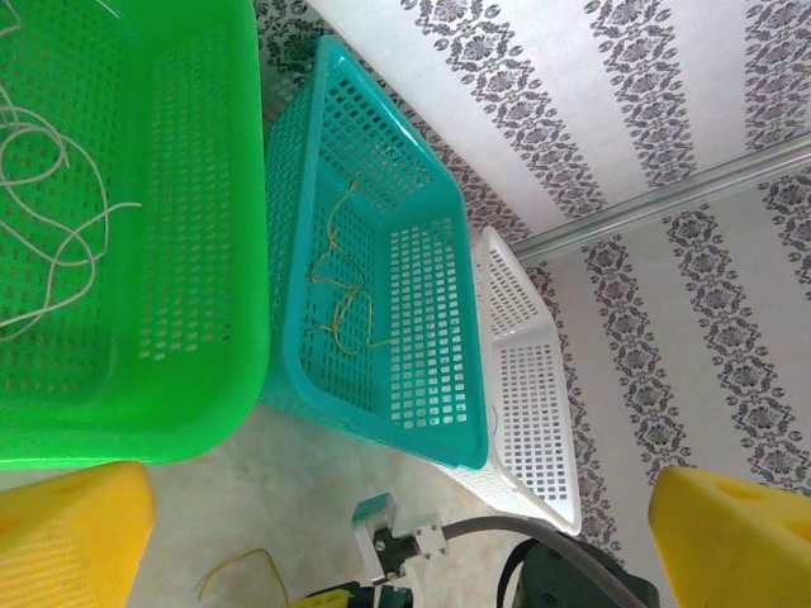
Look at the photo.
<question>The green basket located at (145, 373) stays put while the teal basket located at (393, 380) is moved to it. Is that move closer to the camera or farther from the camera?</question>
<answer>closer</answer>
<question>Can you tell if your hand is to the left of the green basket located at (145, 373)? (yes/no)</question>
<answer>No.</answer>
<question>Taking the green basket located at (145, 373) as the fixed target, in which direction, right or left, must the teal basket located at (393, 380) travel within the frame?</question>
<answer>left</answer>
